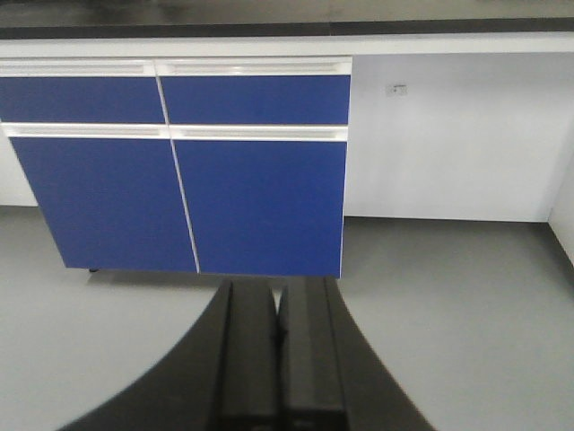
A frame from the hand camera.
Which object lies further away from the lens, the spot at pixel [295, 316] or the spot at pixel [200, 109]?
spot at pixel [200, 109]

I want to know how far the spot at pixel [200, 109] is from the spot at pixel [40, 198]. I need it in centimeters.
51.2

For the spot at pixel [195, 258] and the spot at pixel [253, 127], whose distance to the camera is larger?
spot at pixel [195, 258]

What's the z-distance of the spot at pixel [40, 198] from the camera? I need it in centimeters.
112.4

